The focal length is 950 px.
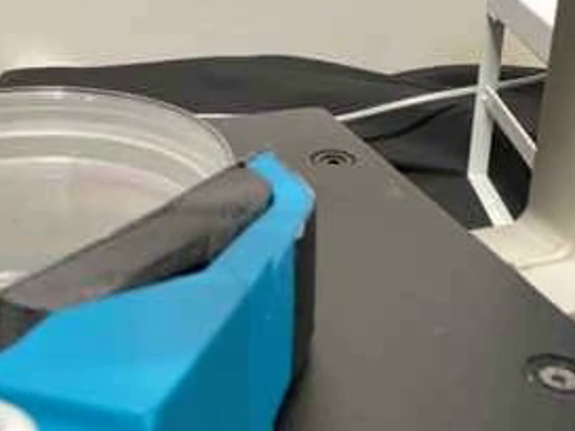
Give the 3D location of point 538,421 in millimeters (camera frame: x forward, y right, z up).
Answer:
(160, 40, -33)

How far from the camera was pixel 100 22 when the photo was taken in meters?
0.907

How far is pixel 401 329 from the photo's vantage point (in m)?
0.180

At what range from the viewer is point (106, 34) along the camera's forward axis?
914 millimetres

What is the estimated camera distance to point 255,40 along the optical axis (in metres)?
0.931

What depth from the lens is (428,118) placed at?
77.4 centimetres

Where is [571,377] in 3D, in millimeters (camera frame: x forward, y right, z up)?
(169, 49, -27)

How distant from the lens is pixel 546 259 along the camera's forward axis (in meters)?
0.217

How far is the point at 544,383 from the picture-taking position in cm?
16.8

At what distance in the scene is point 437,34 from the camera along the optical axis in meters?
0.947

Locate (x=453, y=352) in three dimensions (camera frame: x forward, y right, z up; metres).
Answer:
(0.175, 0.030, -0.024)

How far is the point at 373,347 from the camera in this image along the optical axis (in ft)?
0.571

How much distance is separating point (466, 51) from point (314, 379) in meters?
0.836

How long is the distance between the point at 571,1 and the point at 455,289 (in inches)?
2.66
